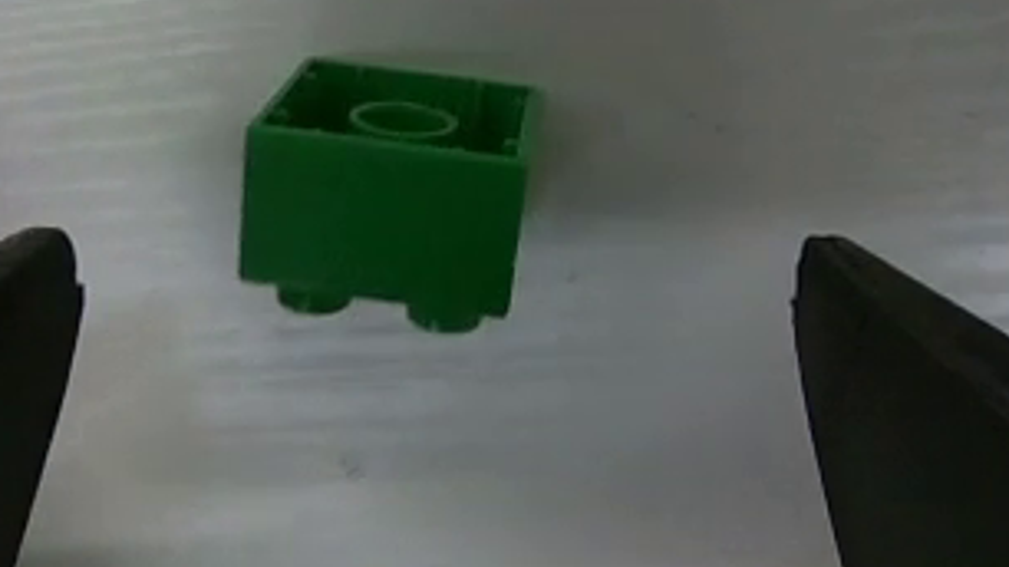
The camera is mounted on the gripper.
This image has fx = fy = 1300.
the green brick at <390, 176> measured width: 31 mm
distance camera to the green brick at <390, 176>: 143 mm
